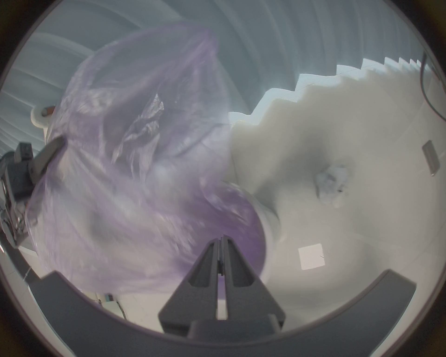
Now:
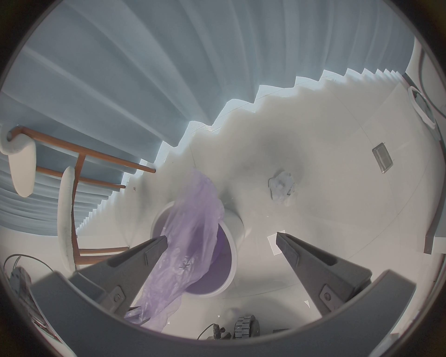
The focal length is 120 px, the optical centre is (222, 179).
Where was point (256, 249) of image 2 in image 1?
[291, 258]
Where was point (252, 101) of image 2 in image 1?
[293, 89]
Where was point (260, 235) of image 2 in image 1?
[299, 241]
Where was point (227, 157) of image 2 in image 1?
[267, 148]
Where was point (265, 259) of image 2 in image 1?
[301, 271]
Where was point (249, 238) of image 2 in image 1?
[286, 243]
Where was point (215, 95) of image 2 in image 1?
[254, 84]
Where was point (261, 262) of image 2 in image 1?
[295, 274]
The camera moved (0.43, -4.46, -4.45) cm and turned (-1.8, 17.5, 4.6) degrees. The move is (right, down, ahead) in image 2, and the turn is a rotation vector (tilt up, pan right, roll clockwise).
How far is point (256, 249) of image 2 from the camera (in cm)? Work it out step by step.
In image 1: (291, 258)
Lens distortion: too large to triangulate
Estimated depth ≈ 39.6 cm
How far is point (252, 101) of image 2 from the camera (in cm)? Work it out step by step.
In image 1: (293, 89)
Lens distortion: too large to triangulate
Estimated depth ≈ 49.6 cm
